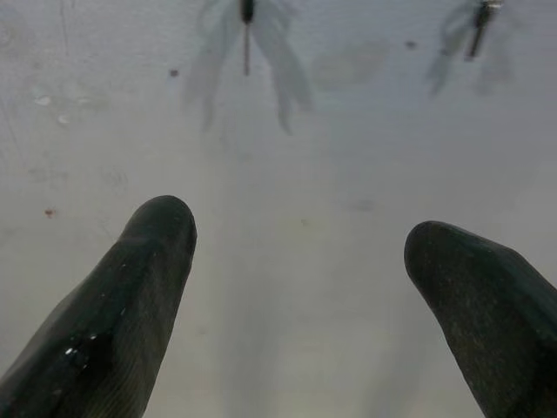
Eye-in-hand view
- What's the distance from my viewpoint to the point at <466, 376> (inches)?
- About 3.0 inches.
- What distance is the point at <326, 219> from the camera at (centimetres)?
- About 41.6 centimetres from the camera.
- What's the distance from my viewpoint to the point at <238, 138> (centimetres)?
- It's about 36.4 centimetres away.
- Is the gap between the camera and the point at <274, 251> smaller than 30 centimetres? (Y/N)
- N
